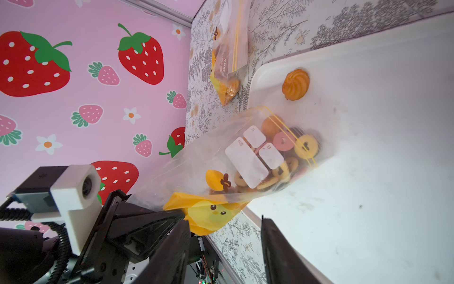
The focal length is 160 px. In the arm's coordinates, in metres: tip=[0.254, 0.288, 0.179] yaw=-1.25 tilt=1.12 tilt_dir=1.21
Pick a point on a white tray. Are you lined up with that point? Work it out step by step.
White tray: at (364, 216)
Where the gripper would land if lowered vertically: (348, 199)
Gap right in the image ≈ 0.012 m
Gap up in the image ≈ -0.014 m
Image right, in the arm's axes = (cos(yaw), sin(yaw)) = (cos(-1.25), sin(-1.25)) = (0.315, -0.949)
Image up, in the arm's axes = (-sin(yaw), cos(yaw)) = (0.949, 0.315)
Move = gap right × image right + gap up × image up = 0.012 × (0.315, -0.949) + (-0.014) × (0.949, 0.315) = (-0.010, -0.016) m
Target = tip + move = (0.254, 0.288) + (-0.010, -0.016) = (0.244, 0.272) m
Distance to move = √((-0.010)² + (-0.016)²) = 0.019 m
Lined up (within 0.02 m)? 0.019 < 0.02, so yes
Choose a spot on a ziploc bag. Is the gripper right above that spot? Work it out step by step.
Ziploc bag: at (229, 51)
Where the gripper would land if lowered vertically: (348, 199)
Gap right in the image ≈ -0.118 m
Gap up in the image ≈ 0.208 m
Image right, in the arm's axes = (cos(yaw), sin(yaw)) = (cos(-1.25), sin(-1.25)) = (0.315, -0.949)
Image up, in the arm's axes = (-sin(yaw), cos(yaw)) = (0.949, 0.315)
Move = gap right × image right + gap up × image up = -0.118 × (0.315, -0.949) + 0.208 × (0.949, 0.315) = (0.160, 0.178) m
Target = tip + move = (0.254, 0.288) + (0.160, 0.178) = (0.414, 0.466) m
Distance to move = √(0.160² + 0.178²) = 0.239 m
Lined up (within 0.02 m)? 0.239 ≥ 0.02, so no
